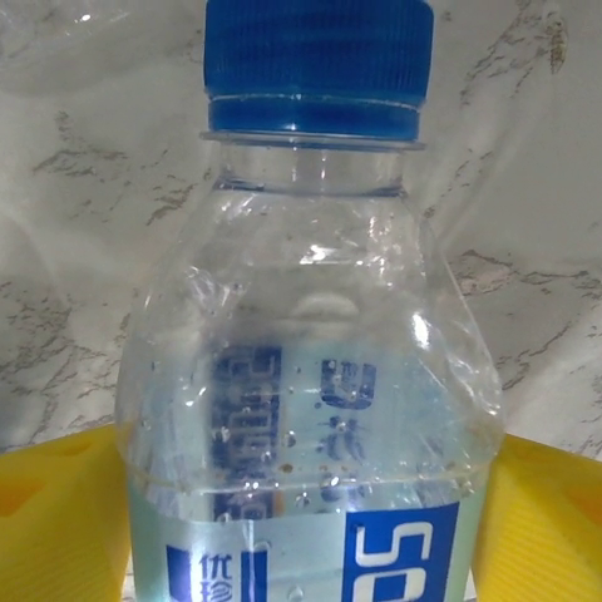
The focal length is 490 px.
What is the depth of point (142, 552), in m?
0.075
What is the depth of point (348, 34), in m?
0.070
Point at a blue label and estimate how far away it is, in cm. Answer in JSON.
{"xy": [398, 551], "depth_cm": 7.3}
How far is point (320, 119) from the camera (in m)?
0.074
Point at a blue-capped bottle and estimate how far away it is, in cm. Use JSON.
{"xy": [311, 419], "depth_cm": 7.1}
